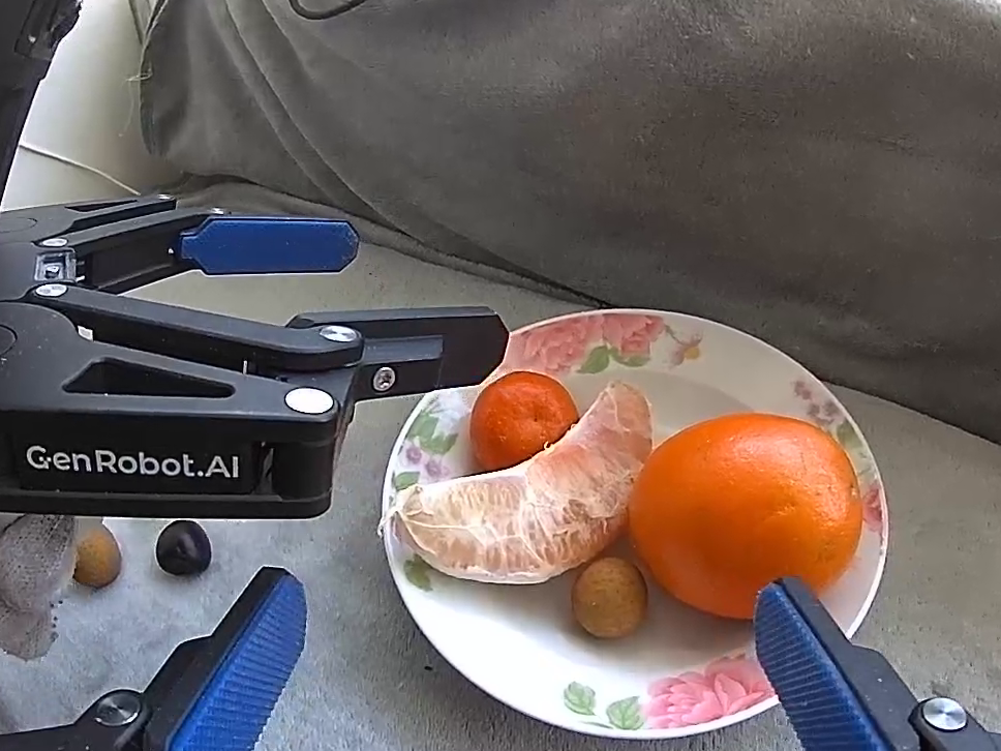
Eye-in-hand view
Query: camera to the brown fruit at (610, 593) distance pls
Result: 19.3 centimeters
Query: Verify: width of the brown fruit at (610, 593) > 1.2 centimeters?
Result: yep
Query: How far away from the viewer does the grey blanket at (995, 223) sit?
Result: 19.1 centimeters
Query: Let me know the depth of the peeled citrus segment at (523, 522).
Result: 19.8 centimeters
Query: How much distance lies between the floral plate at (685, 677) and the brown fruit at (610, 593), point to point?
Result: 3.6 centimeters
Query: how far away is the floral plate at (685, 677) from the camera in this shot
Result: 17.7 centimeters
